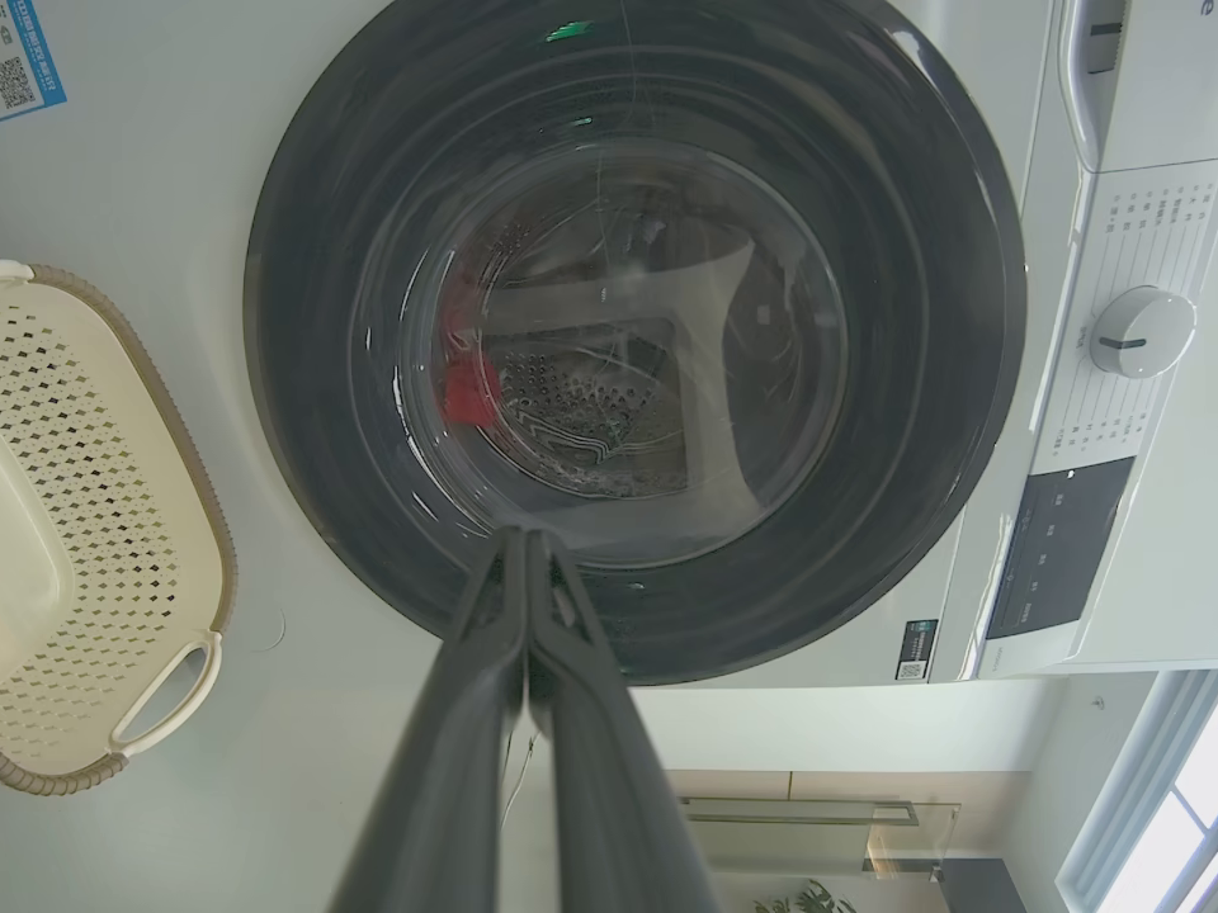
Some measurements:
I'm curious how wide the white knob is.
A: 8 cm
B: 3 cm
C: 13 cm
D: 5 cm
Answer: D: 5 cm
